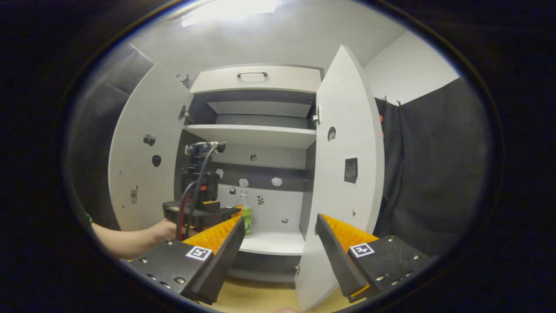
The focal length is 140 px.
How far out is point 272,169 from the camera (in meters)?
0.666

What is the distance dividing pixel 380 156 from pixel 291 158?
1.782 feet

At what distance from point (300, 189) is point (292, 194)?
0.156ft

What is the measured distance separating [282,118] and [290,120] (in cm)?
4.2

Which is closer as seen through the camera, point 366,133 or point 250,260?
point 366,133

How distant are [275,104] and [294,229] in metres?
0.668

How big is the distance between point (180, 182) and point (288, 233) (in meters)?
0.523

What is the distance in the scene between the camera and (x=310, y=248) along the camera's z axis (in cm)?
30.7

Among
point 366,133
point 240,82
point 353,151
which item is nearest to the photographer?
point 366,133

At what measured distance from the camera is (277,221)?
633 millimetres

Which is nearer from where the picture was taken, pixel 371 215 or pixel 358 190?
pixel 371 215

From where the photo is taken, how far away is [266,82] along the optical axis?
0.425 meters

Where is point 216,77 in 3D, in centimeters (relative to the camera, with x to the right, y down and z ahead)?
(-25.0, -37.9, 42.7)

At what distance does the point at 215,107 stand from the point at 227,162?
0.318 metres

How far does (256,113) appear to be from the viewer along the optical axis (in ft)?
2.174

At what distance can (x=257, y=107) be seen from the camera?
0.586m

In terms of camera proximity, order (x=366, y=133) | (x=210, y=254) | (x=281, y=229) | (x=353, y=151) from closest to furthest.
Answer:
(x=210, y=254) → (x=366, y=133) → (x=353, y=151) → (x=281, y=229)

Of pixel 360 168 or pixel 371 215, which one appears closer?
pixel 371 215

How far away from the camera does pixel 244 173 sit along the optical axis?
2.175 ft

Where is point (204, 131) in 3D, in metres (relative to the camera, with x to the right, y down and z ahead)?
(-0.281, -0.123, 0.464)

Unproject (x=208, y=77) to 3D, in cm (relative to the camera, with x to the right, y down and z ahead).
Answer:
(-29.3, -39.0, 42.6)

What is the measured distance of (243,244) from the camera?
1.347ft

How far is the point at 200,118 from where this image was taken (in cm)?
51.3
